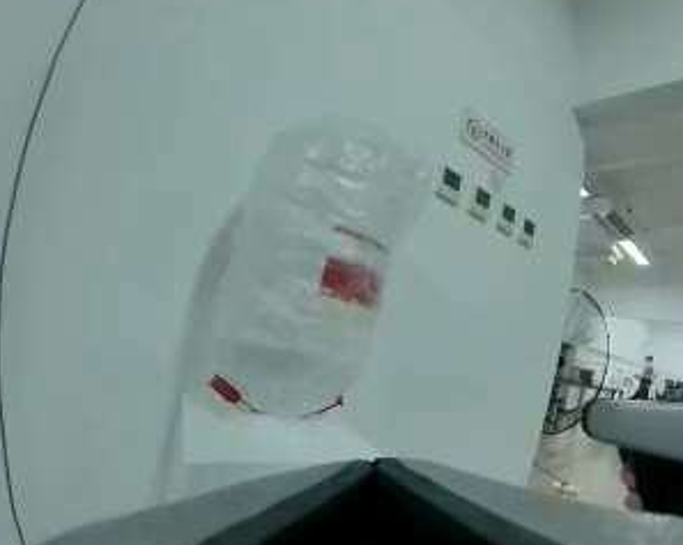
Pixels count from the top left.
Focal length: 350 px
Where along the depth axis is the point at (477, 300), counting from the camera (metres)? around 0.983 m
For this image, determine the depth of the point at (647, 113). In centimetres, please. around 112.6 cm
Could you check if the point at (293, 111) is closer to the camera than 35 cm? nope
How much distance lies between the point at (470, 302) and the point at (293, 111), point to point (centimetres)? around 69.6 cm
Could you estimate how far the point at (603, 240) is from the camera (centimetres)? around 436.2 cm
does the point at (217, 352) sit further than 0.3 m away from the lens yep
